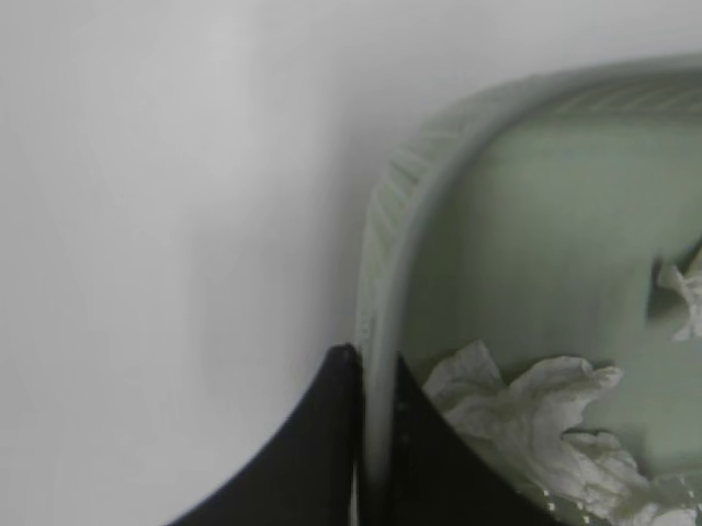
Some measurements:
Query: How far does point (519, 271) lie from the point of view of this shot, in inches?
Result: 7.4 in from the camera.
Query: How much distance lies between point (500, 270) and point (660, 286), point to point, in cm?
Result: They're about 6.1 cm apart.
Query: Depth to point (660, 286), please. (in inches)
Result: About 7.7 in.
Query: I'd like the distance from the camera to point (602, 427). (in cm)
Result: Its depth is about 20.3 cm.
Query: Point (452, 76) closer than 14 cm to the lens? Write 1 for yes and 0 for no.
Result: 0
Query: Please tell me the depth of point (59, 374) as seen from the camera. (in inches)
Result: Approximately 8.8 in.
